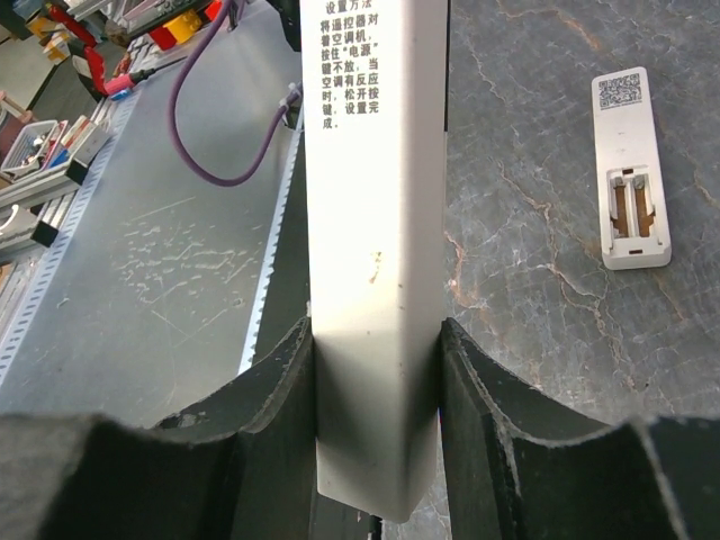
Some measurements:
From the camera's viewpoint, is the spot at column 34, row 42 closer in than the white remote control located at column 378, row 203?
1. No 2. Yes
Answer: 1. No
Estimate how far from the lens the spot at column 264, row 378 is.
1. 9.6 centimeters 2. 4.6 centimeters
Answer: 1. 9.6 centimeters
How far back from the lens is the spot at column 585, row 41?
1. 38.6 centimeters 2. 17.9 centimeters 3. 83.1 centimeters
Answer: 1. 38.6 centimeters
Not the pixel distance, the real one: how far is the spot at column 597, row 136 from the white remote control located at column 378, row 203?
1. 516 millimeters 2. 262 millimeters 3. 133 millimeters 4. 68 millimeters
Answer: 2. 262 millimeters
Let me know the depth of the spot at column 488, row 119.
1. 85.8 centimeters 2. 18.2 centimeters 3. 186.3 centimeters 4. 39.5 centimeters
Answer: 4. 39.5 centimeters
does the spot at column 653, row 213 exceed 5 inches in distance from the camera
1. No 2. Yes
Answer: 2. Yes
